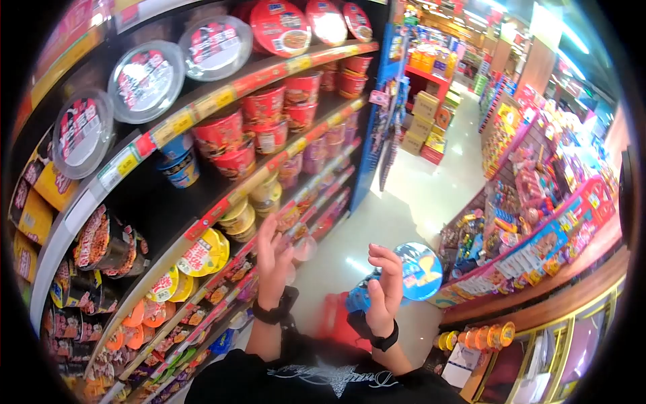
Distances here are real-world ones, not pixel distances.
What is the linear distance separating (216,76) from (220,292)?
82.1 cm

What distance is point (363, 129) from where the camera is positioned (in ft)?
3.534

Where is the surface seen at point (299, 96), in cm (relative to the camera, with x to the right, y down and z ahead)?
(-6.1, -28.4, 52.9)

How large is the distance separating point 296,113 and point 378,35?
528 mm

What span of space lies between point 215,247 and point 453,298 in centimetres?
141.4

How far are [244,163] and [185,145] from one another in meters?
0.174

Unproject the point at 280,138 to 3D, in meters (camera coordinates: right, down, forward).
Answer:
(-0.117, -0.171, 0.570)

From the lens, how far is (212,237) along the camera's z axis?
486mm

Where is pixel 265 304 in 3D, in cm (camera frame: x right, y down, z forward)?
(-9.3, 17.7, 30.1)

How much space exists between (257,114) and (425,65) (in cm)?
212.9

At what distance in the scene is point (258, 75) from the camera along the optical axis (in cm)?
37.3

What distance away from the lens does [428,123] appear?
1.918 m

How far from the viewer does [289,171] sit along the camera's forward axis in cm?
74.1

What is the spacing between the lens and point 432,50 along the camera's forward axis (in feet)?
5.323

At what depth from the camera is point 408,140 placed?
7.330ft

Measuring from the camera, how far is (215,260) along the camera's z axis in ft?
1.555

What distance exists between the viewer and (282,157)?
0.624m
